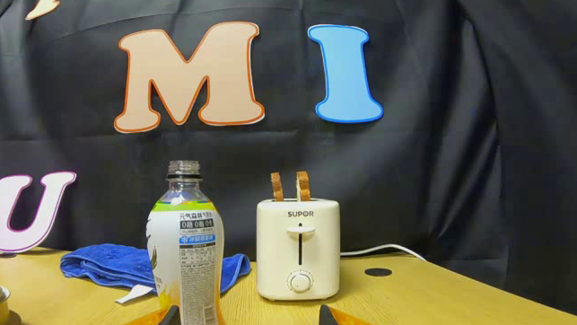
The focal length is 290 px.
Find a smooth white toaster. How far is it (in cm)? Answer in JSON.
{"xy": [296, 224], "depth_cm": 40.9}
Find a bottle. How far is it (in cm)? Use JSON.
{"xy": [185, 224], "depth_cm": 21.2}
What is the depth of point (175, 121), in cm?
71.3
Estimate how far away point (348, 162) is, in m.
0.687
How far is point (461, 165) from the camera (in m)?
0.659
